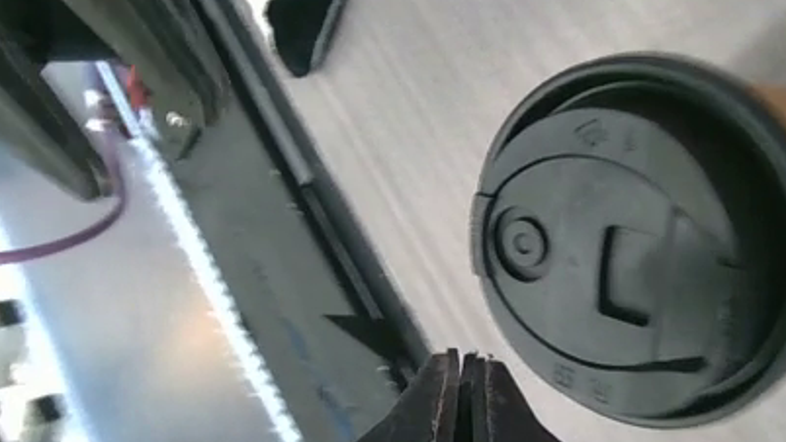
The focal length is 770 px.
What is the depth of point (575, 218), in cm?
17.3
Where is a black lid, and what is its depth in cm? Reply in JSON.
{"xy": [650, 233], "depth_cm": 16.2}
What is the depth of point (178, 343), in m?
0.575
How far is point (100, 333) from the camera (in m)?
0.683
